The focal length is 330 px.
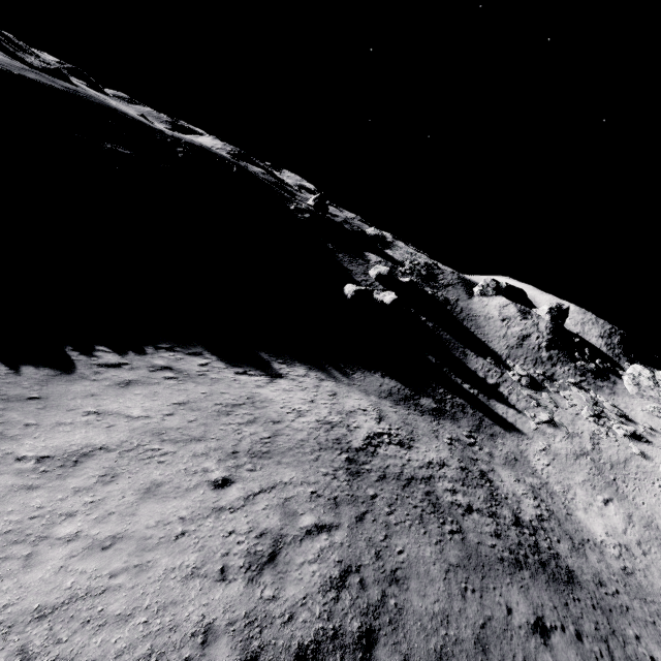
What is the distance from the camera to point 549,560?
1595 cm

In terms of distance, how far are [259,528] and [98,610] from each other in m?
4.09

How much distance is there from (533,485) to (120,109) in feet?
178

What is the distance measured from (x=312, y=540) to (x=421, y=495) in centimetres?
693

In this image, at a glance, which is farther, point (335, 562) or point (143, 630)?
point (335, 562)

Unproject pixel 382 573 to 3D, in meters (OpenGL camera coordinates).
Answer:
(1.64, -7.64, -10.38)

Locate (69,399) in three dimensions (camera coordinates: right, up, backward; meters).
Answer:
(-8.74, -2.30, -11.08)

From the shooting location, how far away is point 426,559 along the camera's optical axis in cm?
1179

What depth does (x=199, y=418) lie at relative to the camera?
1291cm

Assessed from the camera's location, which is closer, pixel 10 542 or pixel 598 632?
pixel 10 542

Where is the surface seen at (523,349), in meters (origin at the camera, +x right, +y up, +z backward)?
(23.15, -2.30, -39.72)

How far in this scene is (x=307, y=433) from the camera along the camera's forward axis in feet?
49.9

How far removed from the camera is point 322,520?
11.1 meters

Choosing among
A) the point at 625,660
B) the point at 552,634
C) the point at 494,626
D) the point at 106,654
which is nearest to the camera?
the point at 106,654

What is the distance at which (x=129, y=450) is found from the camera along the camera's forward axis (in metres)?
10.3

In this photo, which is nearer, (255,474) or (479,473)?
(255,474)

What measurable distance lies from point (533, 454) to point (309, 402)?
21330 mm

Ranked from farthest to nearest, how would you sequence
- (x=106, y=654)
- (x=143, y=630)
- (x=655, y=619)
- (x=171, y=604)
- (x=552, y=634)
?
(x=655, y=619) → (x=552, y=634) → (x=171, y=604) → (x=143, y=630) → (x=106, y=654)

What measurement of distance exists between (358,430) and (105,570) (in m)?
12.2

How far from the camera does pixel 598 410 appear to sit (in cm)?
3366

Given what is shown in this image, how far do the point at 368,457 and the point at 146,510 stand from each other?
9758 mm

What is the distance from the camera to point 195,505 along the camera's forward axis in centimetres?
960

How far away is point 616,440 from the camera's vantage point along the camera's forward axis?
30969 mm
